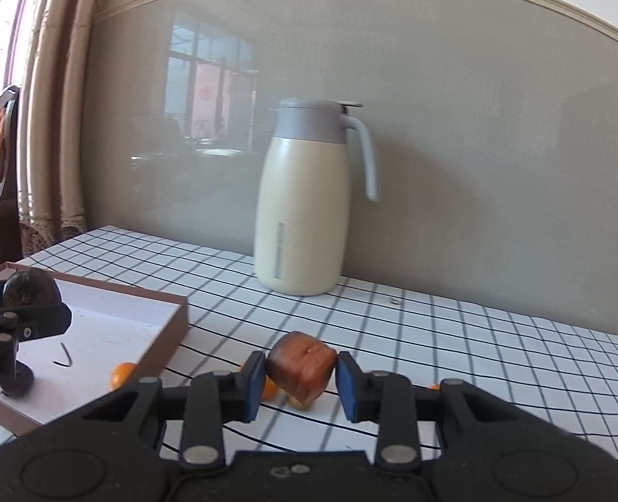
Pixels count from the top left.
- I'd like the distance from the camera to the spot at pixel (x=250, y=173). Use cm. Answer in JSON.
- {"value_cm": 58.3}
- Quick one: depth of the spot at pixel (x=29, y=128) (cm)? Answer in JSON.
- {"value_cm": 53.2}
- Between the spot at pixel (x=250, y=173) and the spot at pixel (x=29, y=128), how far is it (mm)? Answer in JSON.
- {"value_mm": 556}
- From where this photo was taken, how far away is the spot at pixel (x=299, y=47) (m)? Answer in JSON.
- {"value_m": 0.496}
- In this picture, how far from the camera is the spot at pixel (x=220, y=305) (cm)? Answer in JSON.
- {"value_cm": 42.7}
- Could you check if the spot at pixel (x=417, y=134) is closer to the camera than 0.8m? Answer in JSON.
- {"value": true}
